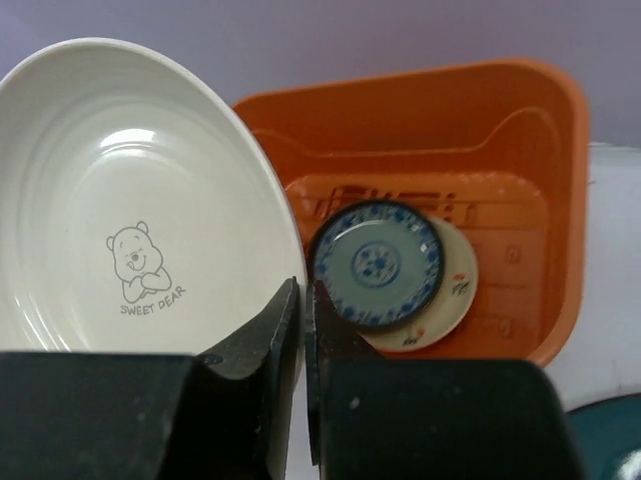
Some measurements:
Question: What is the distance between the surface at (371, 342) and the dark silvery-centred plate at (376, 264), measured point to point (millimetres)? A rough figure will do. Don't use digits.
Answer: Eighty-four millimetres

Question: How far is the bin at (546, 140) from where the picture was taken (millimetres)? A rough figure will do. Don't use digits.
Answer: Three hundred forty-two millimetres

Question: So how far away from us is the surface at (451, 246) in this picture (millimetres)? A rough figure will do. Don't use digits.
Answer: Four hundred millimetres

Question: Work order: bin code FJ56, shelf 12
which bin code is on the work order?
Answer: The bin code is FJ56.

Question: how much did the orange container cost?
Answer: Can't tell, the photo doesn't show what it cost.

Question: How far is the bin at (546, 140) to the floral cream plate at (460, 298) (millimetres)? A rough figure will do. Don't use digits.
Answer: One hundred sixty-one millimetres

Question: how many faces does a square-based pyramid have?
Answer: Five

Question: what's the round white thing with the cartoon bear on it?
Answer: It's a plate.

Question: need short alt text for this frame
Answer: A dark gripper at the edge of a white plate, with an orange bin holding two smaller dishes beside it.

